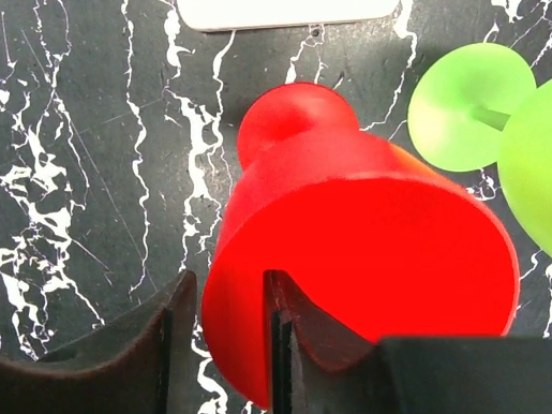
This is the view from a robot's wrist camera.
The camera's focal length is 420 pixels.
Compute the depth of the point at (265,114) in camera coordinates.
about 23.9 cm
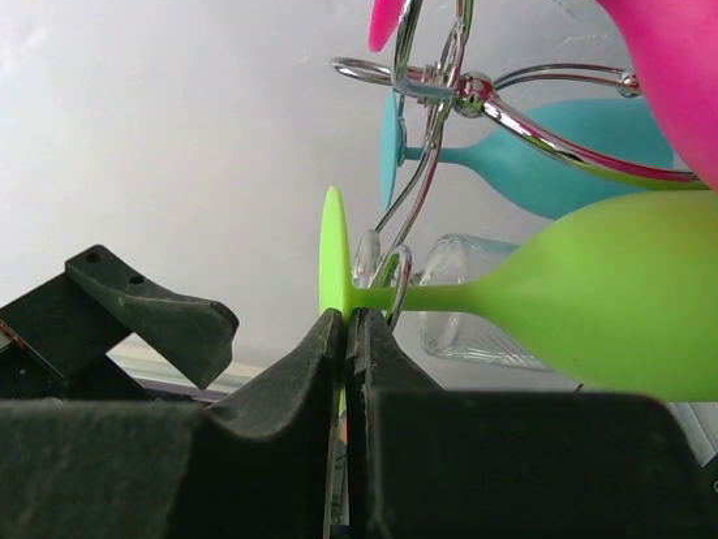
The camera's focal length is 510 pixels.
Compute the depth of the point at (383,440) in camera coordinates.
about 3.8 cm
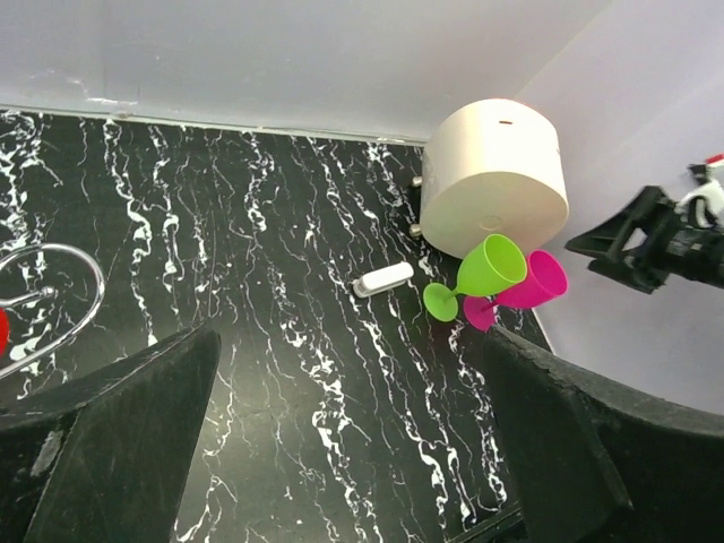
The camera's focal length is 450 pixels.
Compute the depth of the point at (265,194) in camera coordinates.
about 72.0 cm
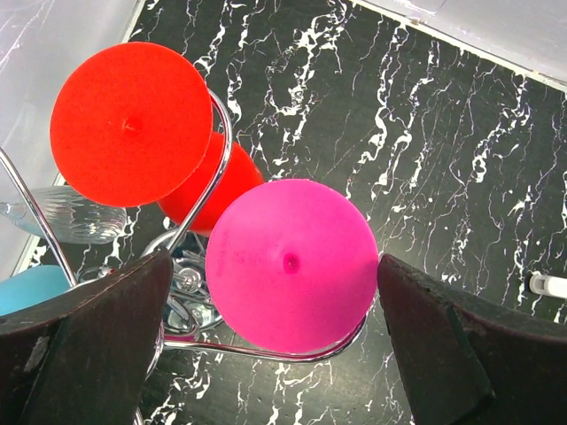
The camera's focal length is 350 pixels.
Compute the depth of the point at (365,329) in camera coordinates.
about 49.5 cm
